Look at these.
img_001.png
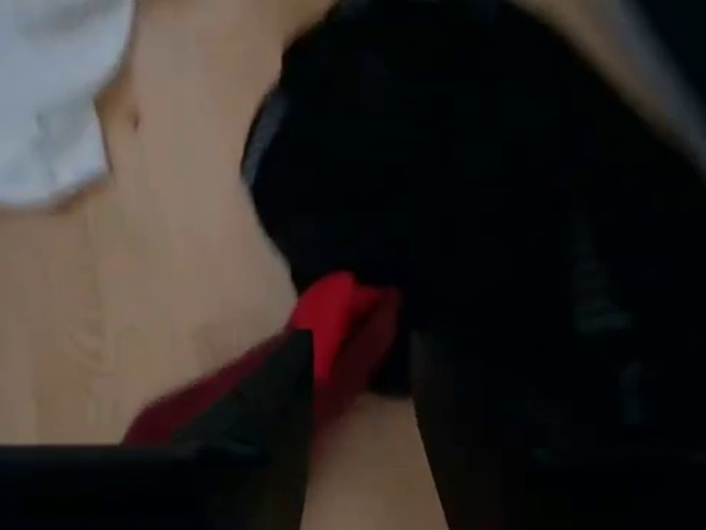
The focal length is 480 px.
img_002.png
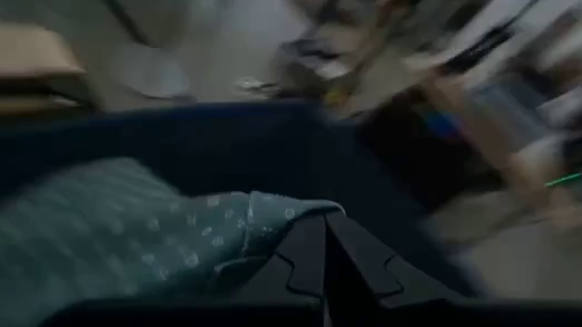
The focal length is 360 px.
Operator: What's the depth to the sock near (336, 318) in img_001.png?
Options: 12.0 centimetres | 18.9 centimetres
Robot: 18.9 centimetres
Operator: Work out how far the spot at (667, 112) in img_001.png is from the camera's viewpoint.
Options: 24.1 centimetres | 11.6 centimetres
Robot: 24.1 centimetres
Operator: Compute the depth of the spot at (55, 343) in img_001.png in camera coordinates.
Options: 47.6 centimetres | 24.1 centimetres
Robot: 24.1 centimetres
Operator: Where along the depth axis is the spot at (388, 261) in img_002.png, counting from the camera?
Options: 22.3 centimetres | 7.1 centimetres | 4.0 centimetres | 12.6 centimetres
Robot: 7.1 centimetres
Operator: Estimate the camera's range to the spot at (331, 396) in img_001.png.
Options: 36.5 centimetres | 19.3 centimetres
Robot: 19.3 centimetres
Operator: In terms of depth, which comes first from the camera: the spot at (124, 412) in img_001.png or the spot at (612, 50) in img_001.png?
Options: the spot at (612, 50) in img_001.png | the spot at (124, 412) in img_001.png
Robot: the spot at (124, 412) in img_001.png
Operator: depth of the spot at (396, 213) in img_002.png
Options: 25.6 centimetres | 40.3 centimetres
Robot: 25.6 centimetres
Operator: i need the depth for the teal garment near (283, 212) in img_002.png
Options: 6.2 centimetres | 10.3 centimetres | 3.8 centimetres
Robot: 10.3 centimetres
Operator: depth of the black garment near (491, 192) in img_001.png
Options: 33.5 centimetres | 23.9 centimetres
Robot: 23.9 centimetres
